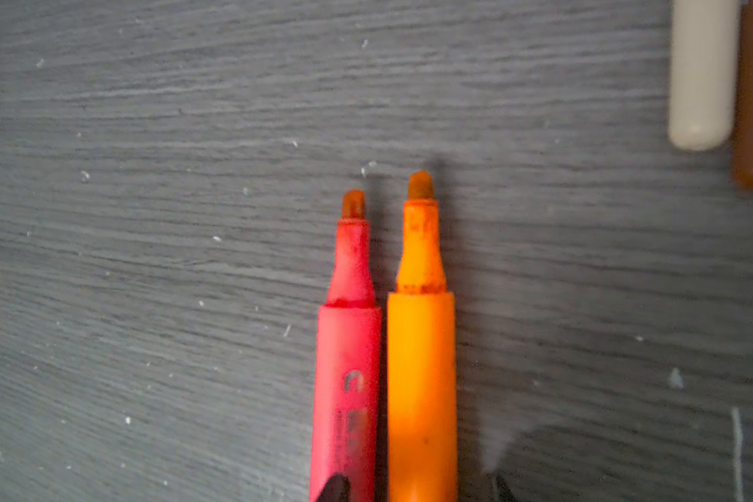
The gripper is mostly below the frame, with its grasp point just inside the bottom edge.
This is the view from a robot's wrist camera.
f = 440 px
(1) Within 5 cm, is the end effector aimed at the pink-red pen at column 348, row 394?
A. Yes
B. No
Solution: A
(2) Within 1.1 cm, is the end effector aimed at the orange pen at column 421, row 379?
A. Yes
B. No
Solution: B
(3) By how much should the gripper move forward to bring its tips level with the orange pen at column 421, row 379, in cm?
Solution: 0.7 cm
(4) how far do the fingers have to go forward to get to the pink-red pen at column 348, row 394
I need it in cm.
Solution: 1.1 cm
